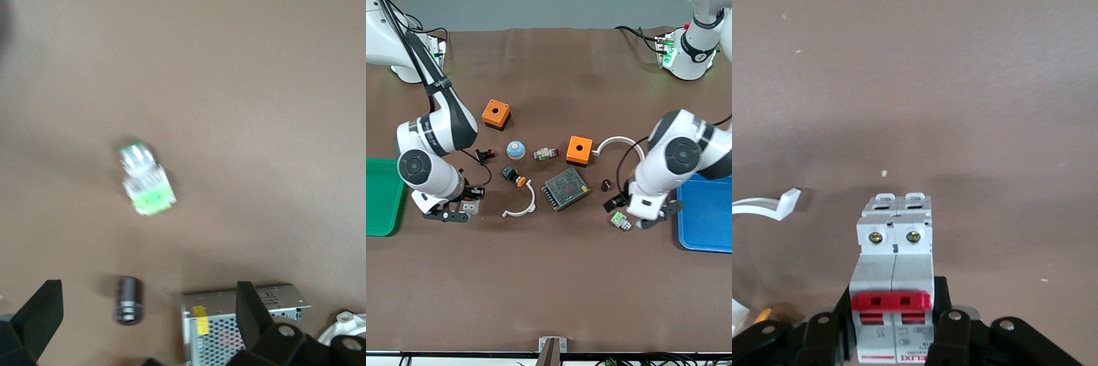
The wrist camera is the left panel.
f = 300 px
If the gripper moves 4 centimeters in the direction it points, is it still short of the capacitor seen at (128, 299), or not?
Yes.
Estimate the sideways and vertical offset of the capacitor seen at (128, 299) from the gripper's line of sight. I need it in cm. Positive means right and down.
-2.7, +5.4
